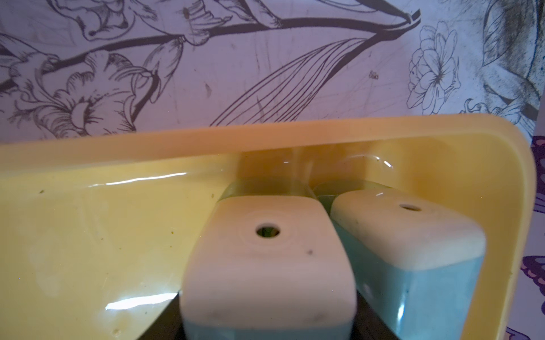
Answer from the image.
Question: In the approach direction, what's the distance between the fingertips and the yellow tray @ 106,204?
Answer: roughly 34 millimetres

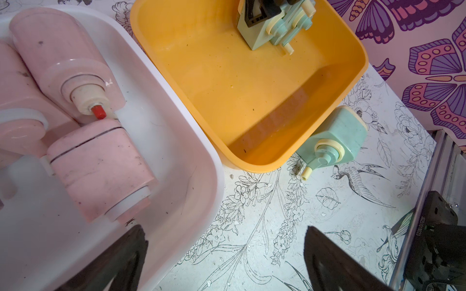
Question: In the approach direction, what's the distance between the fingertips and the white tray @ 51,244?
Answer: roughly 38 millimetres

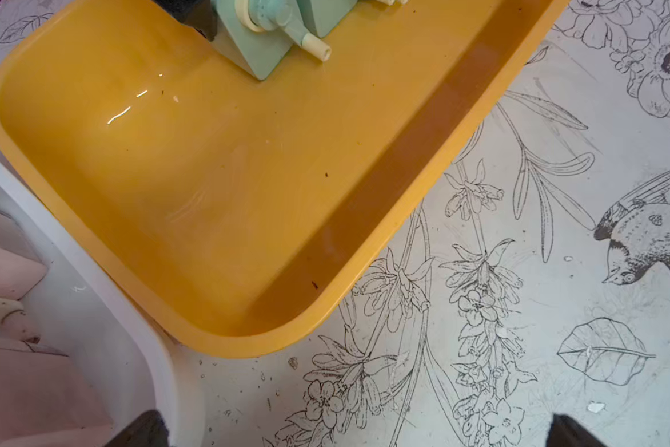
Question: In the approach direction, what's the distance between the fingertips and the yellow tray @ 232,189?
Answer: roughly 175 millimetres

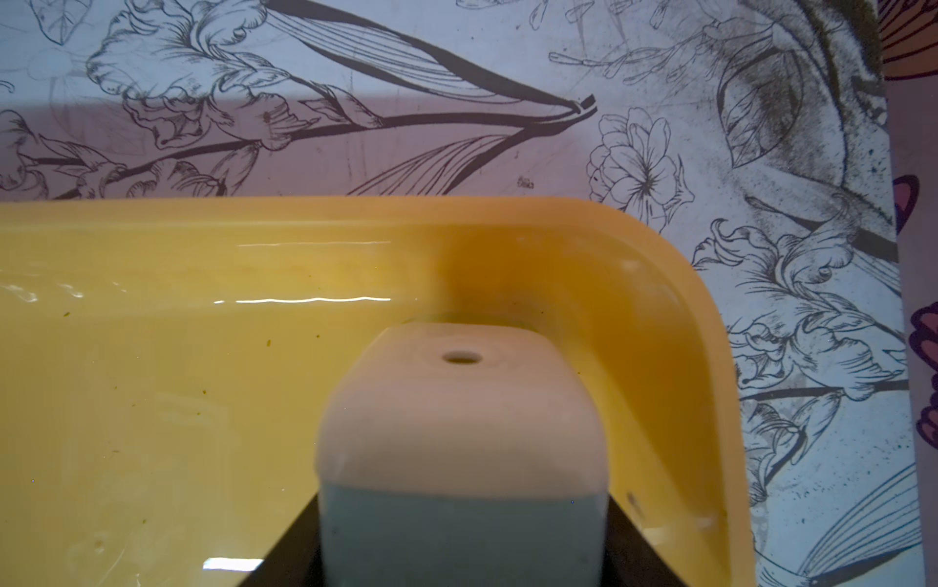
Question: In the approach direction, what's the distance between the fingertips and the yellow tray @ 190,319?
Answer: roughly 71 millimetres

